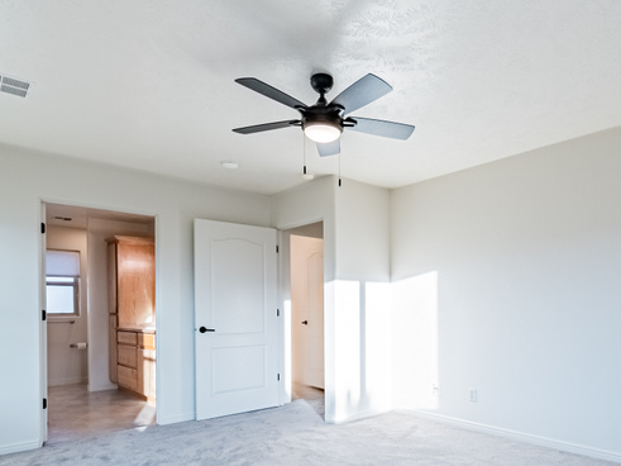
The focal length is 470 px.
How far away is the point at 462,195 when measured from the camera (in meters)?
4.46

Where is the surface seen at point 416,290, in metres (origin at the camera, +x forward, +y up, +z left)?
(4.82, -0.63, -1.15)

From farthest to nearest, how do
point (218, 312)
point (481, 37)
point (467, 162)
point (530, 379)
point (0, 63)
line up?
point (218, 312) > point (467, 162) > point (530, 379) > point (0, 63) > point (481, 37)

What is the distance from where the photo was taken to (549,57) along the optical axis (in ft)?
8.21

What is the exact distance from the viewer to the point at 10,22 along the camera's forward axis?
2613 millimetres

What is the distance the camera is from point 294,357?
7.19 metres

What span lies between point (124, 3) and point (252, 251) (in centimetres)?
330

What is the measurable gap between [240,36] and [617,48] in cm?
189

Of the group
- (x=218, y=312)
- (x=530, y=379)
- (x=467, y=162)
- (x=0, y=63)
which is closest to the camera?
(x=0, y=63)

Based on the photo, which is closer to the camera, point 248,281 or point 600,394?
point 600,394

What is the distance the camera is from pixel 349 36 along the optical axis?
8.08 ft

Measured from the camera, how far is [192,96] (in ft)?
10.7

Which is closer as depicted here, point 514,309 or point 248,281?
point 514,309

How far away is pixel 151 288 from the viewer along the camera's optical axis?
6.80 meters

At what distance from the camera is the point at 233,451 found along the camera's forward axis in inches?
147

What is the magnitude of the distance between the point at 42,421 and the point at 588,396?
446cm

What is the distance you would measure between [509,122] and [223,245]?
3149 millimetres

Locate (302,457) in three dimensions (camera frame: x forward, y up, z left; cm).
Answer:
(349, -175, 4)

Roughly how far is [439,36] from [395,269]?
3060 millimetres

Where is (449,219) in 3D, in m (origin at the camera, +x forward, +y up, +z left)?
(4.57, 0.11, -1.40)

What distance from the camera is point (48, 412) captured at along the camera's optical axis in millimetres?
5614

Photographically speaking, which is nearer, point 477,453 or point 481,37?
point 481,37

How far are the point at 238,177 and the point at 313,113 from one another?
8.19 ft
